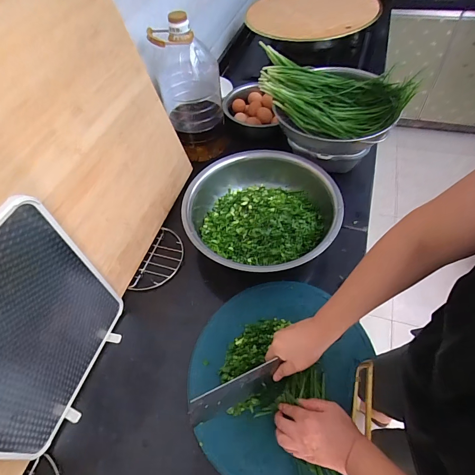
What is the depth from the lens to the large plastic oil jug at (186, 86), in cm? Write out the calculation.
Opposite edges: (174, 11), (206, 161)
Actual span across the line of sight ≈ 40.2 cm
Apparent span = √((206 - 174)² + (161 - 11)²) = 153 px
Focal length ≈ 320 px
Depth = focal length · actual span / apparent span = 320 · 40.2 / 153 = 84.1 cm
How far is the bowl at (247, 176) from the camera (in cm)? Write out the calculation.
Opposite edges: (180, 211), (344, 211)
Actual span across the line of sight ≈ 38.3 cm
Apparent span = 344 - 180 = 164 px
Depth = focal length · actual span / apparent span = 320 · 38.3 / 164 = 74.7 cm
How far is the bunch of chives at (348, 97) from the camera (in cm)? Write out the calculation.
Opposite edges: (258, 82), (401, 113)
Actual span across the line of sight ≈ 37.8 cm
Apparent span = √((401 - 258)² + (113 - 82)²) = 146 px
Depth = focal length · actual span / apparent span = 320 · 37.8 / 146 = 82.8 cm
